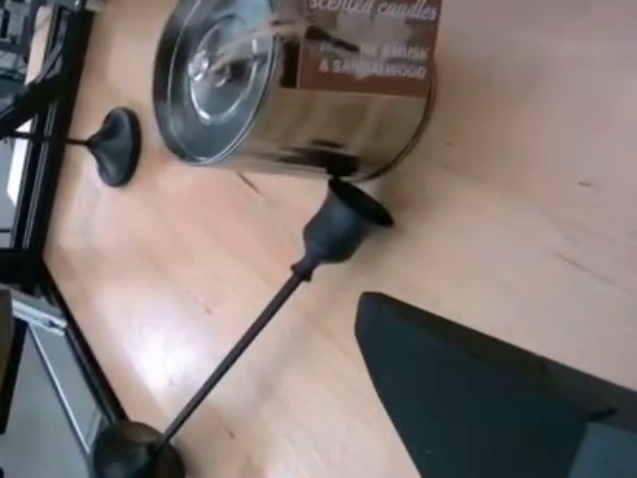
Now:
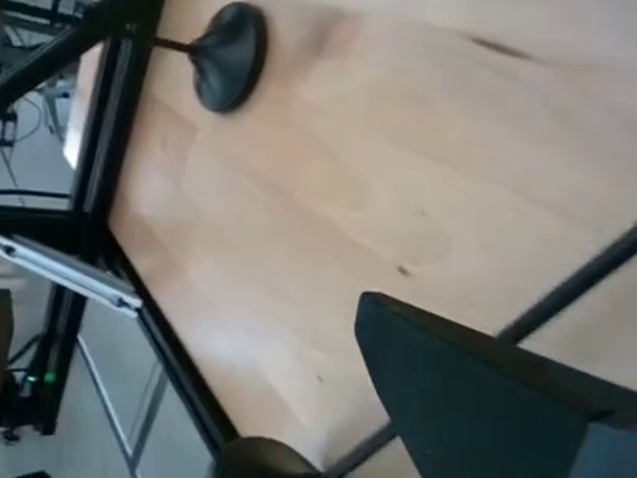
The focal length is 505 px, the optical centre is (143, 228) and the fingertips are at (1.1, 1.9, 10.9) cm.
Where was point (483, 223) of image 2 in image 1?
[240, 285]
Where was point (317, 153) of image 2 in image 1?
[167, 227]
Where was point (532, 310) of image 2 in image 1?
[245, 340]
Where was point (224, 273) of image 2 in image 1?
[119, 304]
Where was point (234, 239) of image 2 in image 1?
[124, 279]
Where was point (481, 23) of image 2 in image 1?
[243, 167]
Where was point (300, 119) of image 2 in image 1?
[159, 201]
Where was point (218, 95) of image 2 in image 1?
[111, 174]
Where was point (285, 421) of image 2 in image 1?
[154, 411]
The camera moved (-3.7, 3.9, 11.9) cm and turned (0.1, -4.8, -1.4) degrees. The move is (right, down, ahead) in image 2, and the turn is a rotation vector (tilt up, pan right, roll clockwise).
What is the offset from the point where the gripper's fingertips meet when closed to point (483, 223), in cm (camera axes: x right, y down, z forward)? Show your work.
Match in image 1: (240, 285)
Lens distortion: small
With the camera's turn undone = (240, 285) rotated by (-0.1, 4.8, 1.4) degrees = (283, 290)
Parallax in x = 283 - 483 = -200 px
Pixels from centre = 283 - 143 = 140 px
Depth = (focal length * move right - pixels from centre * move ahead) / parallax = (505 * (-3.7) - 140 * 11.9) / (-200) = (-1868.5 - 1666) / (-200) = -3534.5 / (-200) = 17.7 cm
Right of the camera ≈ 12.1 cm
Down from the camera ≈ -0.2 cm
From the fingertips = (right, down, depth) - fingertips = (12.1, -0.2, 17.7) - (1.1, 1.9, 10.9) = (11.0, -2.1, 6.8) cm
Would the fingertips close on that exact spot? no
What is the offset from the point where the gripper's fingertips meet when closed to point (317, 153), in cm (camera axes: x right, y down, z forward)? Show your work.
Match in image 1: (167, 227)
Lens distortion: small
With the camera's turn undone = (167, 227) rotated by (-0.1, 4.8, 1.4) degrees = (210, 229)
Parallax in x = 210 - 317 = -107 px
Pixels from centre = 210 - 143 = 67 px
Depth = (focal length * move right - pixels from centre * move ahead) / parallax = (505 * (-3.7) - 67 * 11.9) / (-107) = (-1868.5 - 797.3) / (-107) = -2665.8 / (-107) = 24.9 cm
Right of the camera = (x - centre x) * depth / focal length = (317 - 143) * 24.9 / 505 = 8.6 cm
Down from the camera = (y - centre y) * depth / focal length = (153 - 228) * 24.9 / 505 = -3.7 cm
From the fingertips = (right, down, depth) - fingertips = (8.6, -3.7, 24.9) - (1.1, 1.9, 10.9) = (7.5, -5.6, 14.0) cm
Would the fingertips close on that exact spot? no
